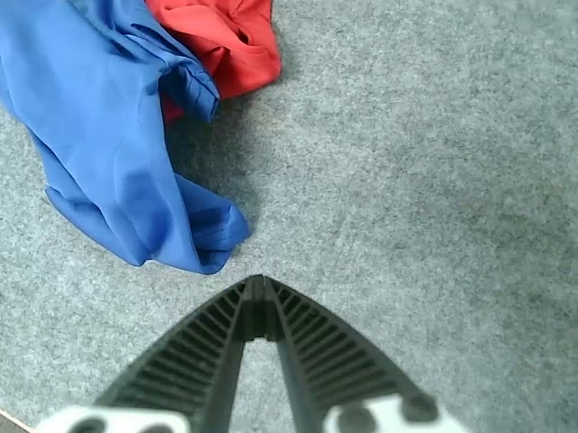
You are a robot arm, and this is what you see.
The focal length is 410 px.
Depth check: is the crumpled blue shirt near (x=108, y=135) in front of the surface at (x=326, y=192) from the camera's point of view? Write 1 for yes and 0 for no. 1
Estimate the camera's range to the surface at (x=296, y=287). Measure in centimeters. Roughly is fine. About 29 cm.
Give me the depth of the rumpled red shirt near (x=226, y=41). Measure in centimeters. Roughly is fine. About 25 cm.
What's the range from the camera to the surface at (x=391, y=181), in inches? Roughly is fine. About 11 in.
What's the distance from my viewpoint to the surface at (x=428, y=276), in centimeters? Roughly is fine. About 28 cm.
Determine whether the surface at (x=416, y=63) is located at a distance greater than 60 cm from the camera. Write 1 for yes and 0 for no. 0
